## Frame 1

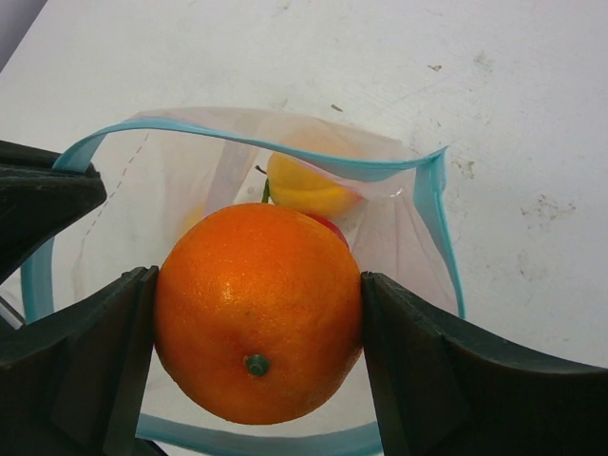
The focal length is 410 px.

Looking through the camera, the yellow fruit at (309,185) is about 12.7 inches away.
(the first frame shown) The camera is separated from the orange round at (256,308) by 4.6 inches.
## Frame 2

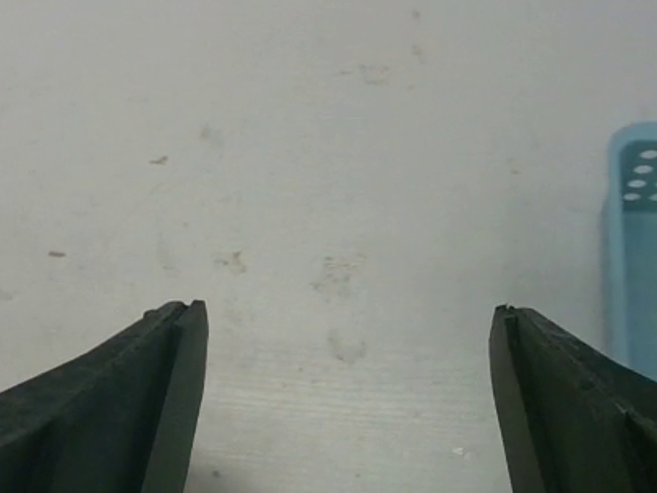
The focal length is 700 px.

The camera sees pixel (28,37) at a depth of 21.5 inches.
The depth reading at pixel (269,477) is 15.8 inches.
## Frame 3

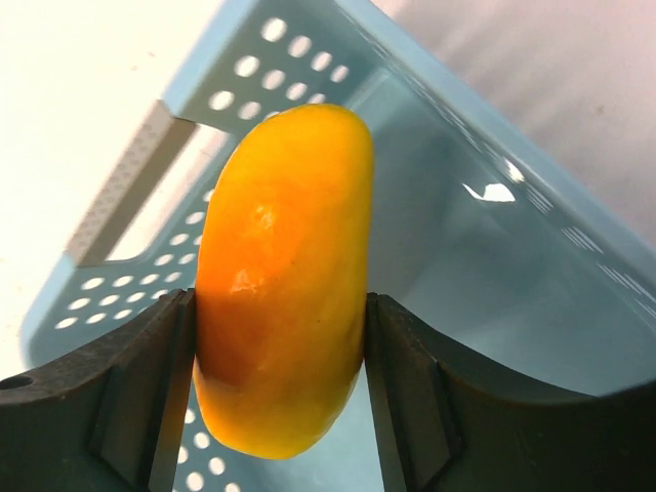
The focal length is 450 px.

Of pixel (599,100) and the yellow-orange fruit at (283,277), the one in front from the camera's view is the yellow-orange fruit at (283,277).
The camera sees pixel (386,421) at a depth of 4.4 inches.
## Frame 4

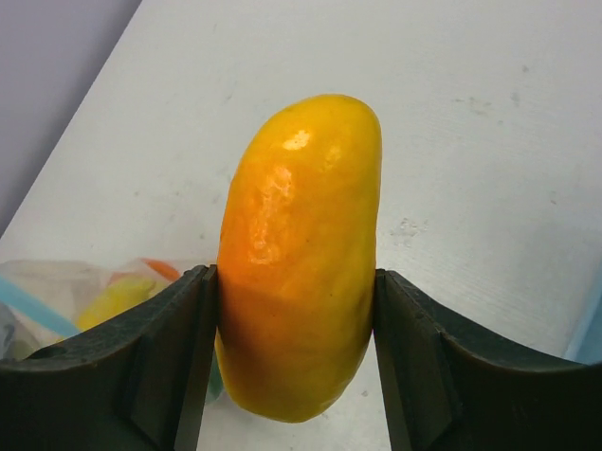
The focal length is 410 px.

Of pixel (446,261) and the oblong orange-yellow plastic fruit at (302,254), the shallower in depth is the oblong orange-yellow plastic fruit at (302,254).
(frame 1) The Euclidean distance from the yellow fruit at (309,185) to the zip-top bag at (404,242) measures 3.7 inches.
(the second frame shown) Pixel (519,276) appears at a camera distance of 16.2 inches.
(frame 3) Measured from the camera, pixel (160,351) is 3.9 inches away.
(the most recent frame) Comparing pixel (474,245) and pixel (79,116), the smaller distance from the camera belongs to pixel (474,245).
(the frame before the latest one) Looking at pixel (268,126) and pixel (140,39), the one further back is pixel (140,39).
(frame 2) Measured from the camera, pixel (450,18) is 19.0 inches away.
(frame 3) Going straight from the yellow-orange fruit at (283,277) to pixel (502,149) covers 2.4 inches.
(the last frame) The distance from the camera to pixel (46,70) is 25.1 inches.
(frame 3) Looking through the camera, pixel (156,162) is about 6.2 inches away.
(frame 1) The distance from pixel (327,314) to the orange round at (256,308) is 0.8 inches.
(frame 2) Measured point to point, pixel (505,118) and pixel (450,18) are 3.5 inches apart.
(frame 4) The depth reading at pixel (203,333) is 4.7 inches.
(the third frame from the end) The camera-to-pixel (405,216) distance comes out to 17.3 inches.
